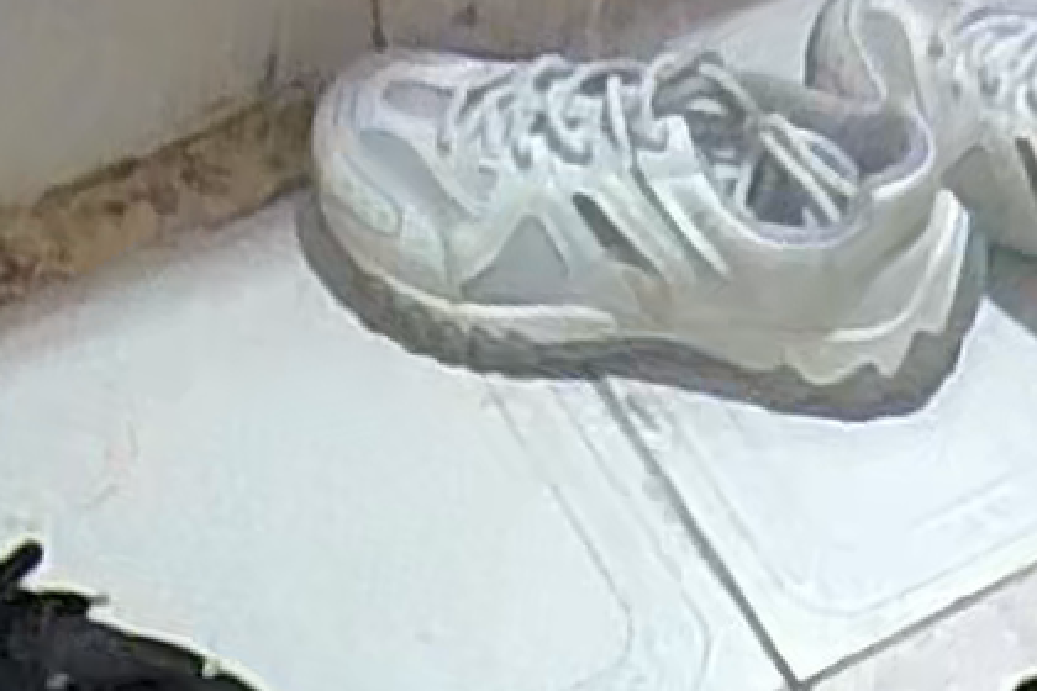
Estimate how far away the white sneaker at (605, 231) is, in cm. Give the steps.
Edge pixels: (308, 170), (979, 262)
Actual size across the view ~ 23.6 cm
Apparent size = sqrt((979 - 308)**2 + (262 - 170)**2) = 677 px
Focal length ~ 1950 px
Depth = focal length * actual size / apparent size = 1950 * 23.6 / 677 = 68.0 cm
